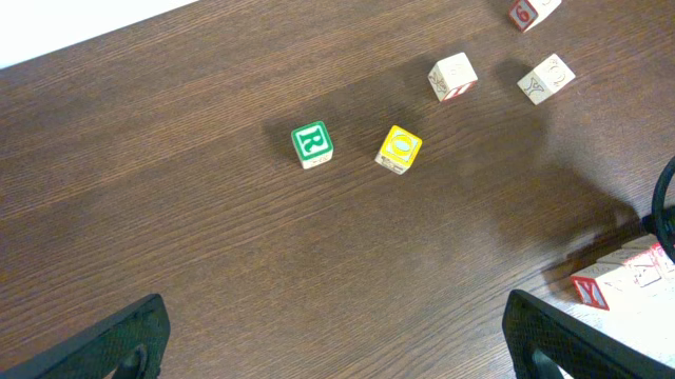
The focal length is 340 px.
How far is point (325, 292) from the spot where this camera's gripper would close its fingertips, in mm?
221

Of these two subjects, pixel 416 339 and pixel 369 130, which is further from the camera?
pixel 369 130

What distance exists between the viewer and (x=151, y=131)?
32.5cm

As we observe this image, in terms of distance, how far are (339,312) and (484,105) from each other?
0.249 meters

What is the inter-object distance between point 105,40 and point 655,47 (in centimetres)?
58.1

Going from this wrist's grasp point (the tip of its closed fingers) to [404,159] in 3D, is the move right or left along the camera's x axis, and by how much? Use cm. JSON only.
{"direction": "right", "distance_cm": 5.9}

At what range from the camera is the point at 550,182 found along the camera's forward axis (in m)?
0.338

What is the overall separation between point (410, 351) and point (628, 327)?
208 millimetres

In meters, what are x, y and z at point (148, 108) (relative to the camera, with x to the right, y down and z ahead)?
(-0.184, -0.079, 0.328)

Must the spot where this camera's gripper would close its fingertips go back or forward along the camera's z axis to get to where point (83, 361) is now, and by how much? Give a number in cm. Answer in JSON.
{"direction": "back", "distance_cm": 3.0}

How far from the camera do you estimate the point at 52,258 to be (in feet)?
0.984

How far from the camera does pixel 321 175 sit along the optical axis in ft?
1.072

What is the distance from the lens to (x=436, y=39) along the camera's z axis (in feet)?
1.177

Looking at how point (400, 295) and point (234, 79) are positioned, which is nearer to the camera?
point (400, 295)

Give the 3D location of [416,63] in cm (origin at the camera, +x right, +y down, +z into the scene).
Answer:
(8.0, -13.1, 35.2)

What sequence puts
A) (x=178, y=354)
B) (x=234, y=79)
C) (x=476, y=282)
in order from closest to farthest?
1. (x=178, y=354)
2. (x=476, y=282)
3. (x=234, y=79)

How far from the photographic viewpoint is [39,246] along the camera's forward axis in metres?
0.301

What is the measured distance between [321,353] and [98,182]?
0.256 metres

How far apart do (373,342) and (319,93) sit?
0.790ft

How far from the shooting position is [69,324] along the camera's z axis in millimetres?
291

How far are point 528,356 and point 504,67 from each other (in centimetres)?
34.7

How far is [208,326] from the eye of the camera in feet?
0.975

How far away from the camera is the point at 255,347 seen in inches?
11.67

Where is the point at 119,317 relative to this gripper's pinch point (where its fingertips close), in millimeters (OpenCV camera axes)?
(-48, -5, -19)

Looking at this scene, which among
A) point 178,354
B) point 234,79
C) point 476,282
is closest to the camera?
point 178,354

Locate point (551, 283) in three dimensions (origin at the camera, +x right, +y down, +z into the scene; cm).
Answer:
(20.1, 8.9, 32.1)
